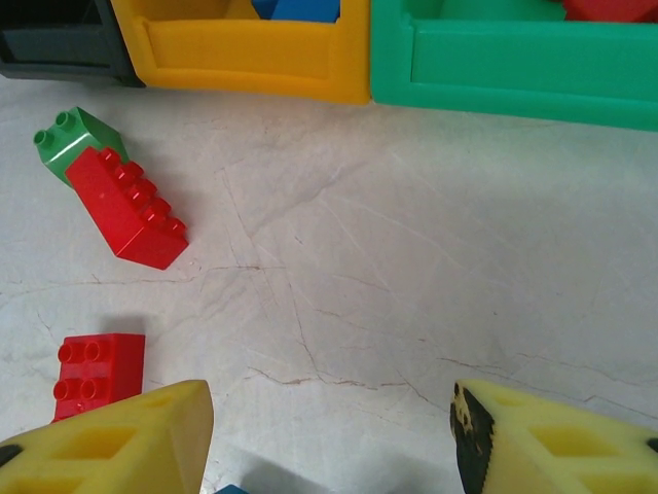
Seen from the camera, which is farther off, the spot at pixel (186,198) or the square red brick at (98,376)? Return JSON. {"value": "spot at pixel (186,198)"}
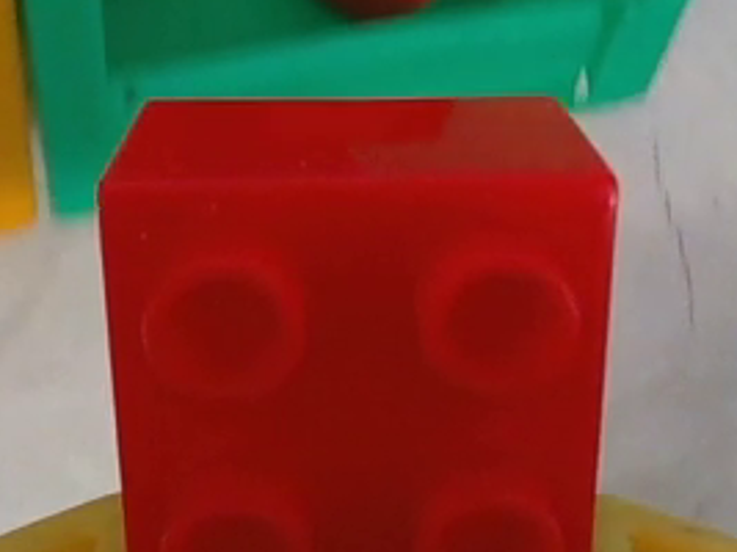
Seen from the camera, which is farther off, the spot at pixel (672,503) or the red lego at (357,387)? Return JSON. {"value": "spot at pixel (672,503)"}
